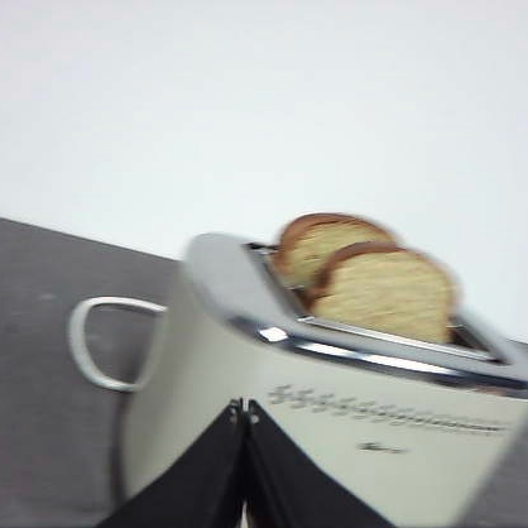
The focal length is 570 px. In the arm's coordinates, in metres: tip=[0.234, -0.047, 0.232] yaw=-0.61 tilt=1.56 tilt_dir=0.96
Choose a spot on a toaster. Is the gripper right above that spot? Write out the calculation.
Toaster: at (335, 417)
Where the gripper would land: below the image
Error right in the image ≈ 0.084 m
Error up in the image ≈ 0.164 m
Image right, in the arm's axes = (cos(yaw), sin(yaw)) = (cos(-0.61), sin(-0.61)) = (0.820, -0.573)
Image up, in the arm's axes = (-sin(yaw), cos(yaw)) = (0.573, 0.820)
Move = error right · image right + error up · image up = 0.084 · (0.820, -0.573) + 0.164 · (0.573, 0.820) = (0.163, 0.086) m
Target = tip + move = (0.234, -0.047) + (0.163, 0.086) = (0.397, 0.039) m
Length of the move = √(0.163² + 0.086²) = 0.184 m
Lined up (within 0.02 m)? 0.184 ≥ 0.02, so no
